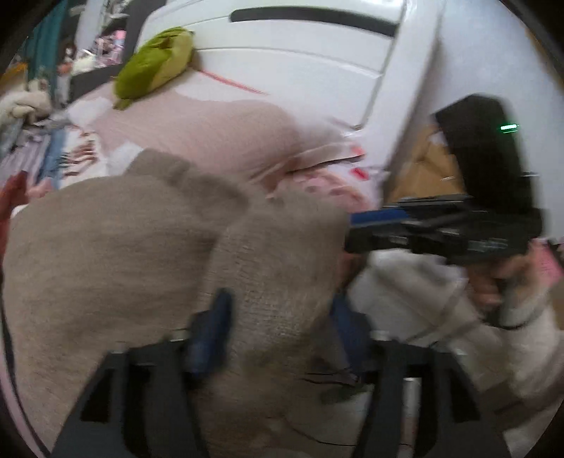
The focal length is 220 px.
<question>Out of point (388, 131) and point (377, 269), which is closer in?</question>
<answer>Point (377, 269)</answer>
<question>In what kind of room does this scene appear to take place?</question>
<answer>A bedroom</answer>
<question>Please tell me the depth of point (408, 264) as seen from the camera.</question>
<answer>28.1 centimetres</answer>
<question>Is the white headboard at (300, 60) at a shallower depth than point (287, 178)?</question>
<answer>No</answer>
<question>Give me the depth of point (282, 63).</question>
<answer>45.3 centimetres</answer>
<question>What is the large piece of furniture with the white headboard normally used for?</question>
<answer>Sleeping or resting</answer>
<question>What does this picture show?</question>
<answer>A gripper is up against a large piece of grey-brown cloth beside a bed, while a hand on the right holds a black device that also reaches toward the cloth.</answer>
